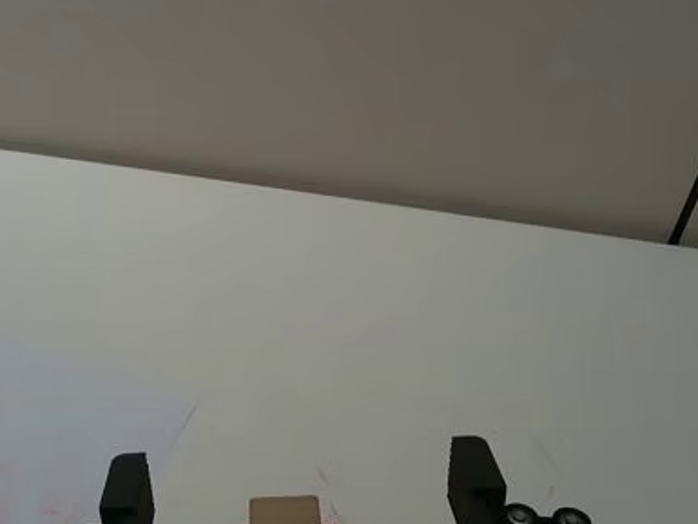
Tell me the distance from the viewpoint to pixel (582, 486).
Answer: around 26 cm
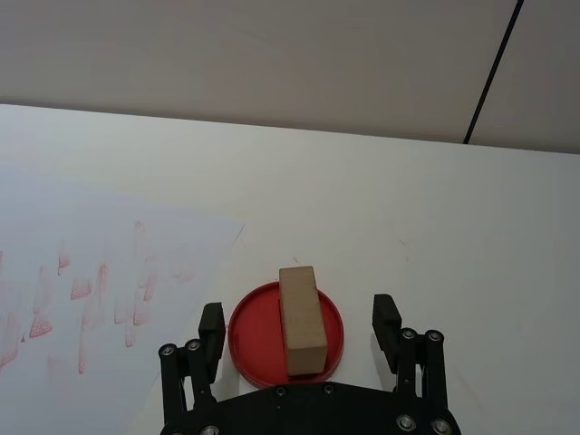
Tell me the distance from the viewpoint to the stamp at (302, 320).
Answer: around 18 cm
